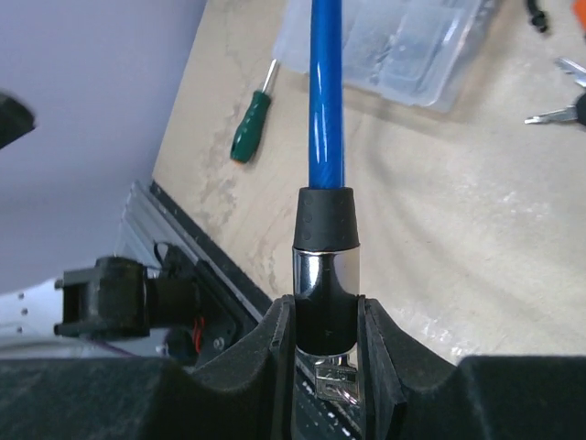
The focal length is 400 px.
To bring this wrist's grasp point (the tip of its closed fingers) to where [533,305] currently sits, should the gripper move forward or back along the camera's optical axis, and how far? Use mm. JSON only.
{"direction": "forward", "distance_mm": 97}

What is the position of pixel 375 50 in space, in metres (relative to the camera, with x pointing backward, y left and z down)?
(-0.316, -0.067, -0.136)

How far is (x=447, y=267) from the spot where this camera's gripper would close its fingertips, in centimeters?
17.7

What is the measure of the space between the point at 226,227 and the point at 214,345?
0.468 ft

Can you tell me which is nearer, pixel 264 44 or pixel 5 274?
pixel 264 44

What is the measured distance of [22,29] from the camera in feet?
1.813

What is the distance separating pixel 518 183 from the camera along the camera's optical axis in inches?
10.23

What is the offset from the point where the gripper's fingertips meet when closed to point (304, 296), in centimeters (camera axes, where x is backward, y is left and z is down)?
(0.9, 1.0, -0.2)

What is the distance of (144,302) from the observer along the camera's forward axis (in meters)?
0.450

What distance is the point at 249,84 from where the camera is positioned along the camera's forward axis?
513 millimetres

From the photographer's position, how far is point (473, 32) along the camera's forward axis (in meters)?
0.290

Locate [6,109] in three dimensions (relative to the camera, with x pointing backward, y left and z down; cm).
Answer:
(-17.8, 11.8, -4.6)

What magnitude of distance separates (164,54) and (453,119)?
518mm

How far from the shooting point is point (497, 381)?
32 mm

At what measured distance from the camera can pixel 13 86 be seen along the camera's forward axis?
573mm

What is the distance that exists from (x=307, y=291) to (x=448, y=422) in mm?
96

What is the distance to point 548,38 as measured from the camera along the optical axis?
255mm

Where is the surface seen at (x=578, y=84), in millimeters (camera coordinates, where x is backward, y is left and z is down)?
(-239, -185, -88)

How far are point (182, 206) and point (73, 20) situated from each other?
289 millimetres

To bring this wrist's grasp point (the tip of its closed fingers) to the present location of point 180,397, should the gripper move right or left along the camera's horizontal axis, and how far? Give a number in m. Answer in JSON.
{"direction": "left", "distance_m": 0.025}

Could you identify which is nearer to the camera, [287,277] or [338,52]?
[338,52]

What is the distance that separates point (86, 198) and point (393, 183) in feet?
1.818

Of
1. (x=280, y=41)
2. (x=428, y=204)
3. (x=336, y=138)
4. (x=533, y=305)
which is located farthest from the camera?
(x=280, y=41)

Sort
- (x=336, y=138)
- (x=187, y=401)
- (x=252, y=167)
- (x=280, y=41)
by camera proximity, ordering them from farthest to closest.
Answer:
(x=252, y=167), (x=280, y=41), (x=336, y=138), (x=187, y=401)

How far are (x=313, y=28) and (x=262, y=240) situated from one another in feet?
1.065

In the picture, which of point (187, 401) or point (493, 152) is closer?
point (187, 401)

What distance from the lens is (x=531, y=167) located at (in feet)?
0.834
